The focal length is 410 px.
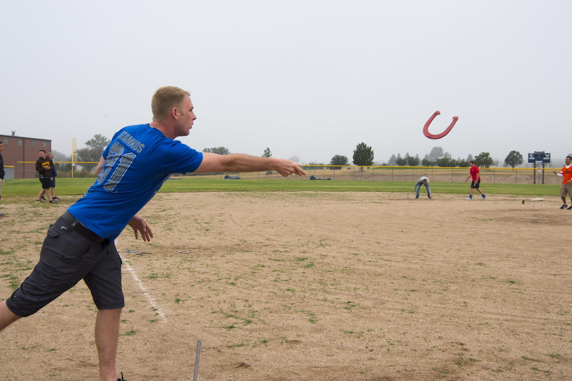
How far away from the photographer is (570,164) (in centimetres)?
1656

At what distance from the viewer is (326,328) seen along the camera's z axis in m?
4.43

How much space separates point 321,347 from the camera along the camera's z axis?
3.99 meters

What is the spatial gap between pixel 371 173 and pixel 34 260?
5521cm

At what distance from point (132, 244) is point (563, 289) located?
26.0 feet

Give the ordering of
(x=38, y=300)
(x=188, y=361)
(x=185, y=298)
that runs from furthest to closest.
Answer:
(x=185, y=298) → (x=188, y=361) → (x=38, y=300)

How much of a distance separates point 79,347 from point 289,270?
3502mm

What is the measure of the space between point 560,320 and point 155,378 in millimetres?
4490

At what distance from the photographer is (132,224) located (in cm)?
368

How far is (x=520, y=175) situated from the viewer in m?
54.8

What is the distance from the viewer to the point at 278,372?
3486 millimetres

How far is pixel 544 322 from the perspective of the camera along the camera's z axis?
4656 mm

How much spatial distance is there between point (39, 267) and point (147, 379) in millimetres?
1346

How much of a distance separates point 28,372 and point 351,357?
280 centimetres

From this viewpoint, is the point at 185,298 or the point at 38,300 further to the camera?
the point at 185,298

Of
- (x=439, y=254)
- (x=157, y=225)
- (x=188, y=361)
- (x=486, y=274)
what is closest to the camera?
(x=188, y=361)

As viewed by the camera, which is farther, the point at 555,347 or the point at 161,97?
the point at 555,347

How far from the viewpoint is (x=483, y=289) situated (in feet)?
19.3

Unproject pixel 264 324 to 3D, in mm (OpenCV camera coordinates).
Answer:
(-233, 1484, 4492)

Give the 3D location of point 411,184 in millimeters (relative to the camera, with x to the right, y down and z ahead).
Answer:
(12637, -607, 41000)

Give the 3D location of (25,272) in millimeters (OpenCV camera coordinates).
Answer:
(-4034, 1272, 6289)

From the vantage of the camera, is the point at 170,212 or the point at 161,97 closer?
the point at 161,97

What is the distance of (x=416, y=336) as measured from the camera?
14.0 feet
